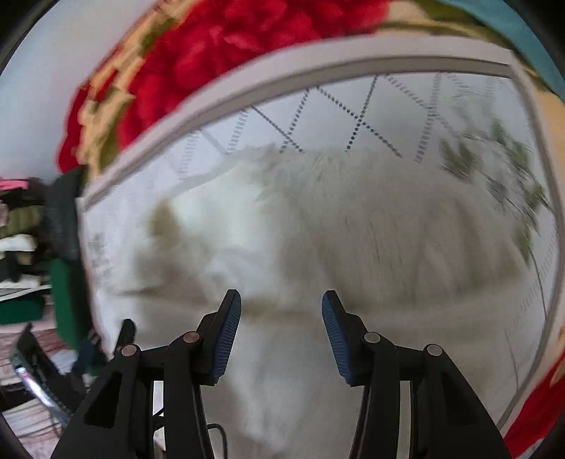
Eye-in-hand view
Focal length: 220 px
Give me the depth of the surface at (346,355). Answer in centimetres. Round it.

Approx. 7 cm.

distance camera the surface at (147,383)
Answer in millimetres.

Approx. 58 mm.

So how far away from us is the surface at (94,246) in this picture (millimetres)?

Approx. 314 mm.

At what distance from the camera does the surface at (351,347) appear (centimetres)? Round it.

Approx. 7 cm.

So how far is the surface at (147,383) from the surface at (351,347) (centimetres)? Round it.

Approx. 8 cm.

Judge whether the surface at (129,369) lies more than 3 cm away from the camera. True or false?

True.

